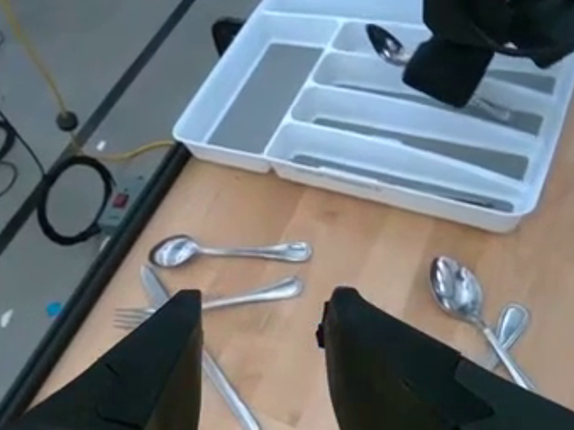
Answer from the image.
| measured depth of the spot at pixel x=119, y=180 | 1855 millimetres |
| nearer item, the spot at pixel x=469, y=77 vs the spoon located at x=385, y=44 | The spot at pixel x=469, y=77 |
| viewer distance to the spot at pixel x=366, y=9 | 740 millimetres |
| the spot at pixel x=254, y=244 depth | 581 millimetres |
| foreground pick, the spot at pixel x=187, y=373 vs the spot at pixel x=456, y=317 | The spot at pixel x=187, y=373 |
